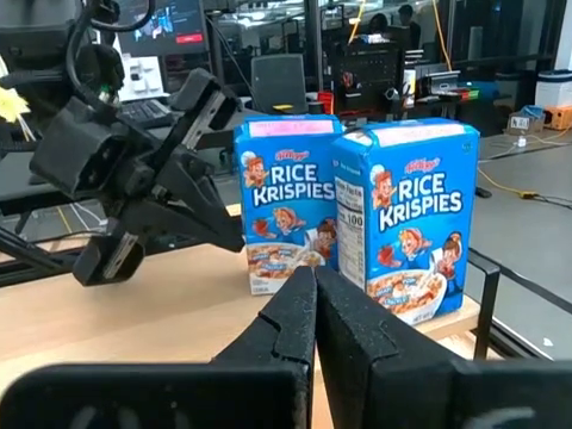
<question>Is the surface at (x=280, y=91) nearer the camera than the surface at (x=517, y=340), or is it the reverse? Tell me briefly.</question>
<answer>The surface at (x=517, y=340) is in front.</answer>
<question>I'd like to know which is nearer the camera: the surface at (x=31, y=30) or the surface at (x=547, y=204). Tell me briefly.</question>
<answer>It looks like the surface at (x=31, y=30) is nearer.</answer>
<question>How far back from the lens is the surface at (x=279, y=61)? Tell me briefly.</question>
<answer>Roughly 3.19 metres.</answer>
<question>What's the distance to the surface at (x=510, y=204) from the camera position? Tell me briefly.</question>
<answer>About 2.92 metres from the camera.</answer>
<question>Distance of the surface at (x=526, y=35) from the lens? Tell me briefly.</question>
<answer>It's roughly 4.47 metres from the lens.</answer>
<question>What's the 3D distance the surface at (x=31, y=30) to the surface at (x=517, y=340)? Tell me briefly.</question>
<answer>That's roughly 0.51 metres.</answer>
